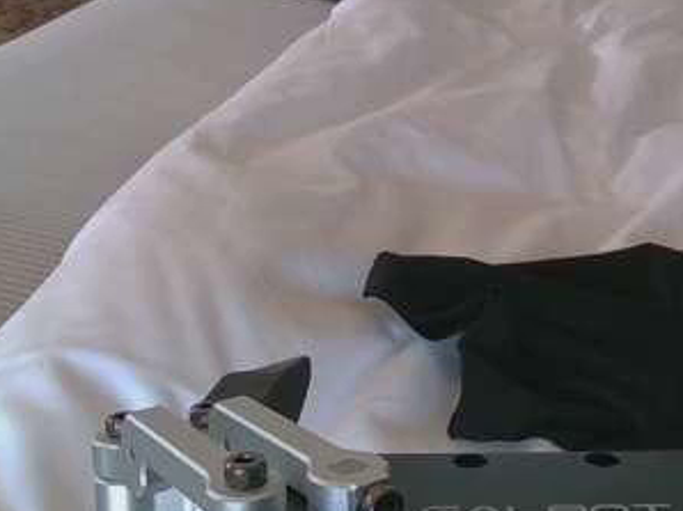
[request] farther from camera: pixel (367, 379) or pixel (331, 147)?
A) pixel (331, 147) B) pixel (367, 379)
[reply] A) pixel (331, 147)
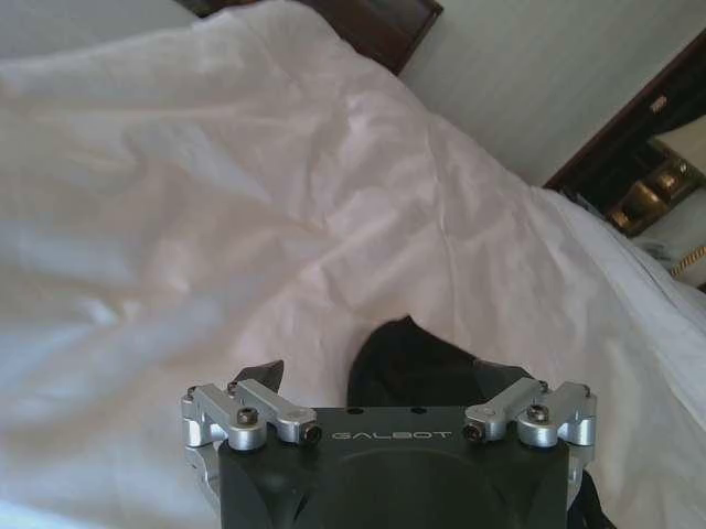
[request] farther from camera: pixel (566, 227) or pixel (274, 218)?
A) pixel (566, 227) B) pixel (274, 218)
[reply] A) pixel (566, 227)
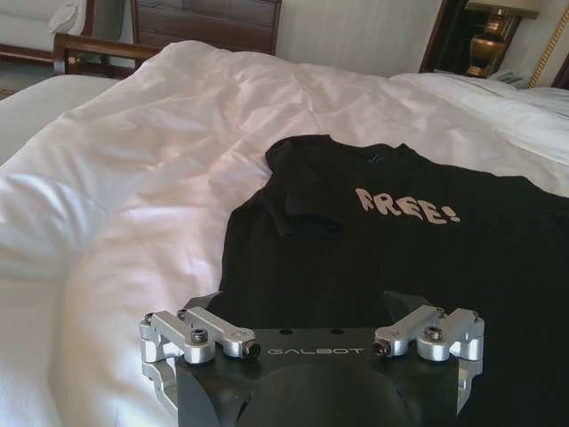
[request] farther from camera: pixel (105, 134) or pixel (148, 223)?
A) pixel (105, 134) B) pixel (148, 223)
[reply] A) pixel (105, 134)
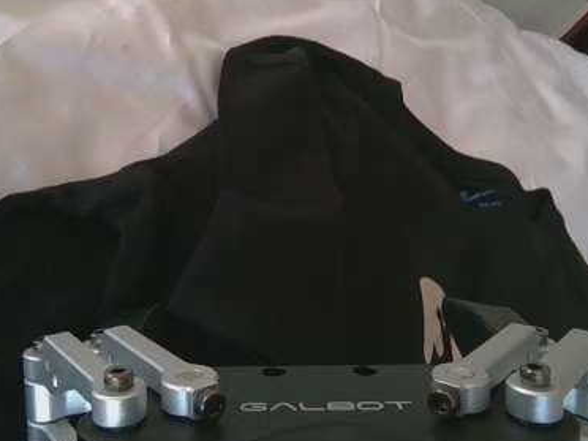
[request] farther from camera: pixel (260, 275) or pixel (410, 43)?
A) pixel (410, 43) B) pixel (260, 275)
[reply] A) pixel (410, 43)
